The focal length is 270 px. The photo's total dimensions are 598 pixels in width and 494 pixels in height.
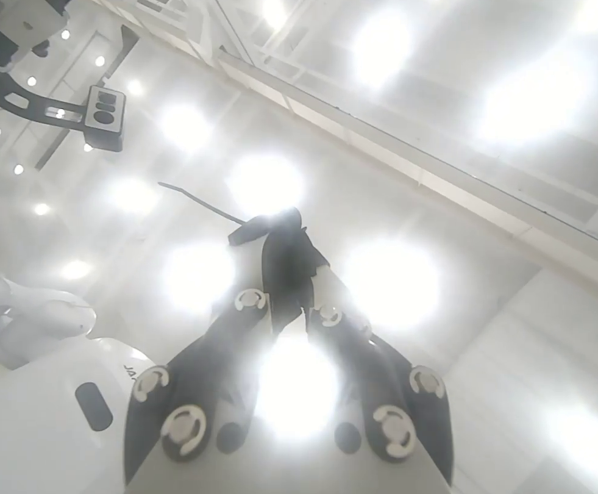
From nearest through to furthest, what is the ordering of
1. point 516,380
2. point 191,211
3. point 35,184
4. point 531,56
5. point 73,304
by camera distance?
point 73,304 < point 531,56 < point 516,380 < point 191,211 < point 35,184

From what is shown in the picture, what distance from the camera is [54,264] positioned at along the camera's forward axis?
5.036 metres

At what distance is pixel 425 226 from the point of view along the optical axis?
4.253m

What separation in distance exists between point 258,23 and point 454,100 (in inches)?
152.53

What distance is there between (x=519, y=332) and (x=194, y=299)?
193.55 inches

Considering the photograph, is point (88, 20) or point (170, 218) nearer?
point (170, 218)

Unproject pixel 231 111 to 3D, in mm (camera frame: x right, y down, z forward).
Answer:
(-1314, -2635, 5220)

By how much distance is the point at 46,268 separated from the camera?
5.045m

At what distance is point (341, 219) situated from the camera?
4656 millimetres

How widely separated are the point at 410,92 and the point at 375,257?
2499mm

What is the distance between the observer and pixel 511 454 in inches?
143.91

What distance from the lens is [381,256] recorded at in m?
4.507

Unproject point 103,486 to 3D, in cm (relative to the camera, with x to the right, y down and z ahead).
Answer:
(-22.1, 27.0, 30.6)

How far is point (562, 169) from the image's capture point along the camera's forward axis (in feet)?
11.090

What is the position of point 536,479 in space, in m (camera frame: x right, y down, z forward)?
(2.971, 2.904, 3.492)

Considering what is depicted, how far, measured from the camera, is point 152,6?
18.178 feet

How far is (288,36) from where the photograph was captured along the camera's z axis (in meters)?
4.725

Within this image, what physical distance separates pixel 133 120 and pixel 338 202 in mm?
4409

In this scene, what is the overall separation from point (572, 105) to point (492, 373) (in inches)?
141.84

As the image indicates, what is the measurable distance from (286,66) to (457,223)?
393.6 centimetres

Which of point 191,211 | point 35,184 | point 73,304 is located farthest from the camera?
point 35,184

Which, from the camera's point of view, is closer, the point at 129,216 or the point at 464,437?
the point at 464,437
